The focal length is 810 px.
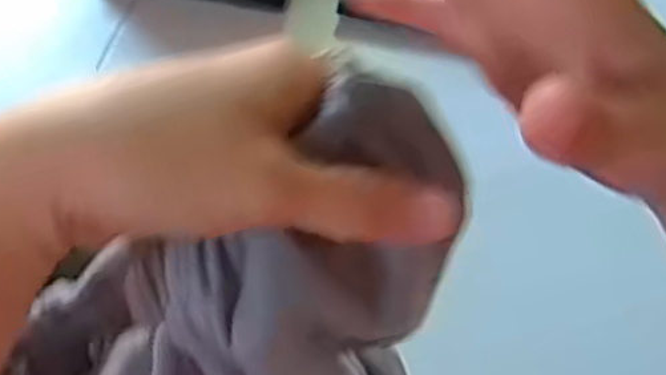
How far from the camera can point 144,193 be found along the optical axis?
0.19m

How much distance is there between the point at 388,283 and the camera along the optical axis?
0.23 meters

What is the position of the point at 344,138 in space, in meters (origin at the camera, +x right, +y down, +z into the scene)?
(0.002, -0.013, 0.214)

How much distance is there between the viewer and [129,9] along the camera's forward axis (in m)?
0.87

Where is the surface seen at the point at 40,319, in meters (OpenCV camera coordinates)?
(-0.112, 0.051, 0.301)

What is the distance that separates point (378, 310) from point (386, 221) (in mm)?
36

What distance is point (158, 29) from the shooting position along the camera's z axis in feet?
2.88

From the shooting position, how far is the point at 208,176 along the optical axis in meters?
0.19

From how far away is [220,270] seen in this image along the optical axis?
215mm

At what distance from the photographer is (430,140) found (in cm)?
23.6

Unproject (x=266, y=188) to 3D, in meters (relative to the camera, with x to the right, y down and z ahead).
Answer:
(-0.016, 0.000, 0.193)

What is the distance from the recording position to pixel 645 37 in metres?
0.23

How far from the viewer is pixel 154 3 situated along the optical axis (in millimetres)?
866
